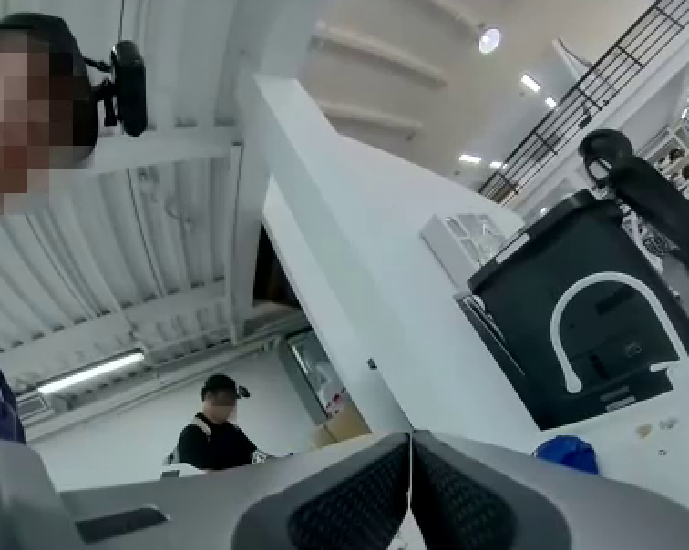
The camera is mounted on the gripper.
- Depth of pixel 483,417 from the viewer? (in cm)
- 58.5 cm
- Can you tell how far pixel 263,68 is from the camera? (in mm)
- 1204 mm
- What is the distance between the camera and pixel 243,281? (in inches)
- 108.0 in
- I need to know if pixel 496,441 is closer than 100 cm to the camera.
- Yes
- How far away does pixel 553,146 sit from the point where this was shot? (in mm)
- 4361 mm
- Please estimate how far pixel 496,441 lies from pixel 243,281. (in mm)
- 2608 mm
